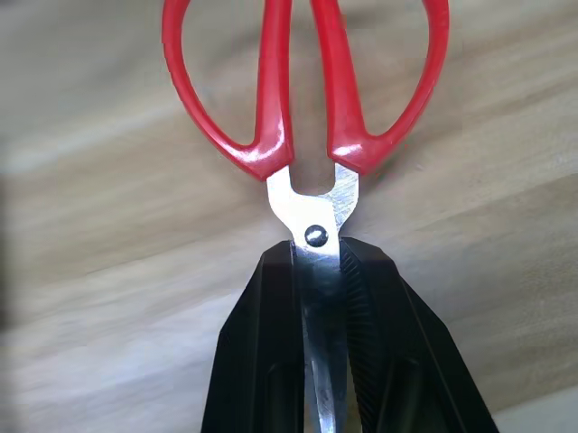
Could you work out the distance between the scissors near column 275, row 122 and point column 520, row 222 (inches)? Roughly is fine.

3

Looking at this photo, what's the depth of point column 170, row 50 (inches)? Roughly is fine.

4

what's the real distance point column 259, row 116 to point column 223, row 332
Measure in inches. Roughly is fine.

2

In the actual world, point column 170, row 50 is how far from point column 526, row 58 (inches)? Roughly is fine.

5

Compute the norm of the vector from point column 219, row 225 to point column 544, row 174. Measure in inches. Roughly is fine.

4

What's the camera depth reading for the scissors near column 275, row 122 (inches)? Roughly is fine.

4

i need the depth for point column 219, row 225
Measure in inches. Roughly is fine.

5

